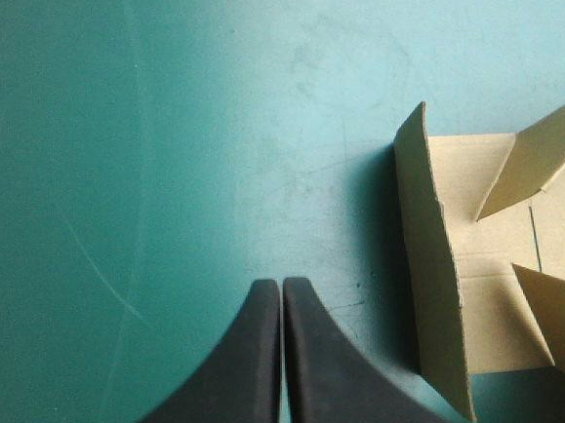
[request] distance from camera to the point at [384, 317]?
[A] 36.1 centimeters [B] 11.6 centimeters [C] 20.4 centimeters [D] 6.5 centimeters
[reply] [A] 36.1 centimeters
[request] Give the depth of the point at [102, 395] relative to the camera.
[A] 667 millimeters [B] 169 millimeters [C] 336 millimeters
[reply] [C] 336 millimeters
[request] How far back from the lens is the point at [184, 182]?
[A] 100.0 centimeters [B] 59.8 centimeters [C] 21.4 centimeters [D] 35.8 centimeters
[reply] [D] 35.8 centimeters
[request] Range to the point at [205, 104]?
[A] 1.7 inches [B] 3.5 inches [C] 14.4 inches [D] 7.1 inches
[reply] [C] 14.4 inches
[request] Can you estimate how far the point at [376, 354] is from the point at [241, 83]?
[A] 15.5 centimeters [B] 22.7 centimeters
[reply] [B] 22.7 centimeters
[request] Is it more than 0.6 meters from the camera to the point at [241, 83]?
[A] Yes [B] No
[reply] [B] No
